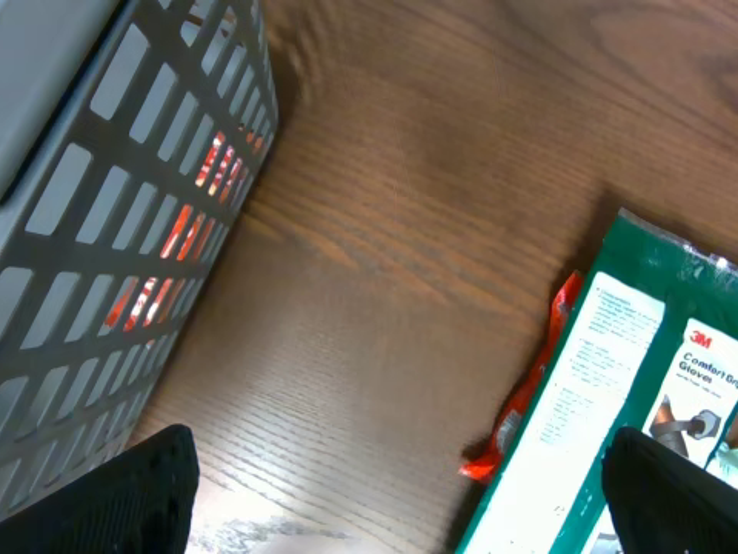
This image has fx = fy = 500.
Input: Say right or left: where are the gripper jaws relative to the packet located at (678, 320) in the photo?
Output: left
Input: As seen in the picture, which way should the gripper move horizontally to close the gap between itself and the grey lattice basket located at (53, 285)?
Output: left
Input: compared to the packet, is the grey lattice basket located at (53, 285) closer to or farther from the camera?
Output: closer
